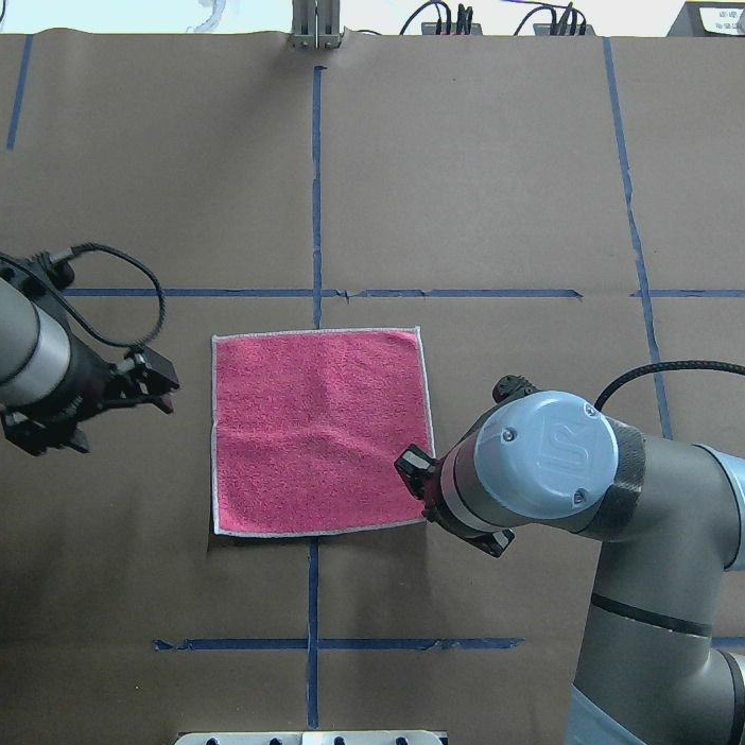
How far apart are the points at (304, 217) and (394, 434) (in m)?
0.306
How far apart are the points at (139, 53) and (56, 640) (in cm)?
76.5
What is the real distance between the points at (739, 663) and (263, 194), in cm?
72.0
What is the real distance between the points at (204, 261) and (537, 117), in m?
0.483
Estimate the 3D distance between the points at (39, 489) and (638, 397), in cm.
68.0
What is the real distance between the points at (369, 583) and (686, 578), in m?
0.381
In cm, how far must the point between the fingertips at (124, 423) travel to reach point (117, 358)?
15.6
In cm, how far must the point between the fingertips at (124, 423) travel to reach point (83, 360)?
15.7
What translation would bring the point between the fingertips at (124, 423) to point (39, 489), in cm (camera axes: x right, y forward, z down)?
-11.5, 7.9, 7.6
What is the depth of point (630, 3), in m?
1.202
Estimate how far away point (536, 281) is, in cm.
90.3
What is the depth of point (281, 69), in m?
1.020
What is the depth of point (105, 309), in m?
0.889
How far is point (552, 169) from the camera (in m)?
0.968
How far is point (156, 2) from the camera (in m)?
1.197
